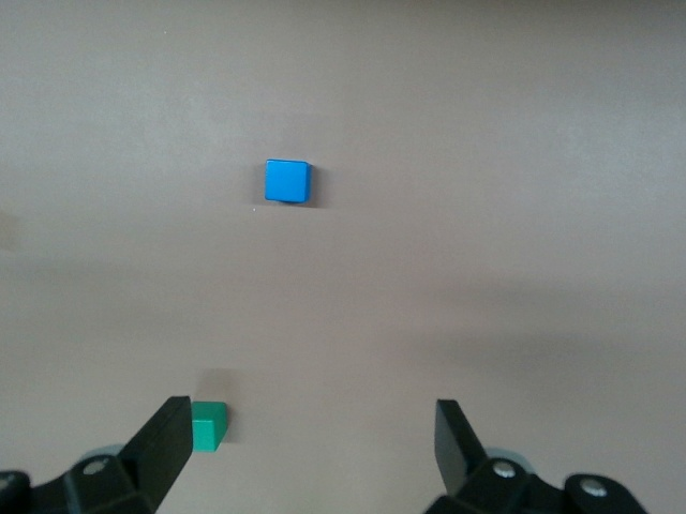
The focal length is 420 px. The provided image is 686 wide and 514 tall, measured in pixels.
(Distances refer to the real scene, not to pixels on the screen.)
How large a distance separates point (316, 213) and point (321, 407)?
0.282 m

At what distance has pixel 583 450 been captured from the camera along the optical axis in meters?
0.601

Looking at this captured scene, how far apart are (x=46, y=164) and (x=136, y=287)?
0.205m

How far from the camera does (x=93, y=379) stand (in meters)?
0.610

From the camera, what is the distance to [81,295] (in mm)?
589

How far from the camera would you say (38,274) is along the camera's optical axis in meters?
0.586

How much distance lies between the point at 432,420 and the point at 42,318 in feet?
1.923

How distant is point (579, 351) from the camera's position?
57.7cm

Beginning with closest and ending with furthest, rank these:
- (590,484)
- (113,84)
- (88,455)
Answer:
(590,484) → (113,84) → (88,455)

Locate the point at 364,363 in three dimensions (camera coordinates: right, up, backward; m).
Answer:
(0.027, -0.149, -0.591)

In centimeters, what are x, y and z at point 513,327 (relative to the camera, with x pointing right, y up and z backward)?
(23.4, -9.5, -57.4)

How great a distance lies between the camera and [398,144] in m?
0.539

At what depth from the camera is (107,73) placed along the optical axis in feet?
1.762

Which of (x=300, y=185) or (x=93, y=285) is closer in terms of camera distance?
(x=300, y=185)

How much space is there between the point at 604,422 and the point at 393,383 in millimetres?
309

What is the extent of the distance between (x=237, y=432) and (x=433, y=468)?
29.7 centimetres

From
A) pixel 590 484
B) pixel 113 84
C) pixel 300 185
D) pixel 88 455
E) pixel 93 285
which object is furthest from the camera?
pixel 88 455

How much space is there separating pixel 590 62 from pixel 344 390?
54.0 cm

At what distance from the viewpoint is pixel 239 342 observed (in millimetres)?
592

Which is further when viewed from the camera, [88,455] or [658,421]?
[88,455]

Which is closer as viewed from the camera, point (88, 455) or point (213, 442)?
point (213, 442)

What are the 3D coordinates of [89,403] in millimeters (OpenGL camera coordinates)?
(-384, -217, -616)

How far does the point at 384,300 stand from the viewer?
574 millimetres
